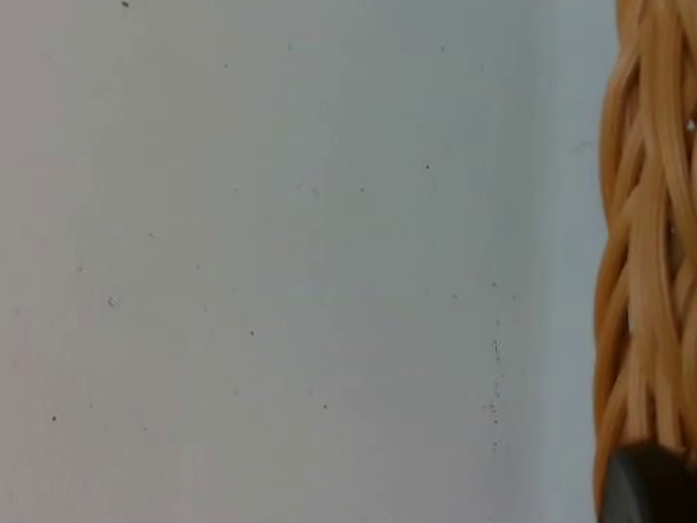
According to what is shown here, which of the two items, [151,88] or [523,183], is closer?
[151,88]

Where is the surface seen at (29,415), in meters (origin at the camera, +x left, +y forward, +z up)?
(0.085, 0.243, -0.041)

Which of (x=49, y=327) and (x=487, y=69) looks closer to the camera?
(x=49, y=327)

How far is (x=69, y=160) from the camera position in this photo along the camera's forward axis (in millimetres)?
246

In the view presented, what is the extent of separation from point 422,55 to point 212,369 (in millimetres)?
124

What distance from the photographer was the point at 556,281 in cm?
32.1

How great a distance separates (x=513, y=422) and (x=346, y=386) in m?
0.069

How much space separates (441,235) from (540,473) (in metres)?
0.096

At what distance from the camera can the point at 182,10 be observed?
0.258m

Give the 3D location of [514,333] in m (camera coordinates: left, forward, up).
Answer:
(-0.060, 0.314, -0.026)

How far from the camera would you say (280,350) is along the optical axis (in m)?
0.274

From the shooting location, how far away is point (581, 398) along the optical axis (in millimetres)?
327

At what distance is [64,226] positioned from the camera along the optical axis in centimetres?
24.6

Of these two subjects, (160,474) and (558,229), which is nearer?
(160,474)

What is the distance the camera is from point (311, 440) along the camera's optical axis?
27.9 centimetres

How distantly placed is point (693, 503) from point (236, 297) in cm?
18.7

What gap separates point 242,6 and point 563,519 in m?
0.213

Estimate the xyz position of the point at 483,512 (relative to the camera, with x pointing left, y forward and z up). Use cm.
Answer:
(-4.7, 31.0, -8.8)

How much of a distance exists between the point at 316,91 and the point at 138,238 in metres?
0.072

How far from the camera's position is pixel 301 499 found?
279mm

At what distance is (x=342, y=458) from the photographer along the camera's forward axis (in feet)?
0.935
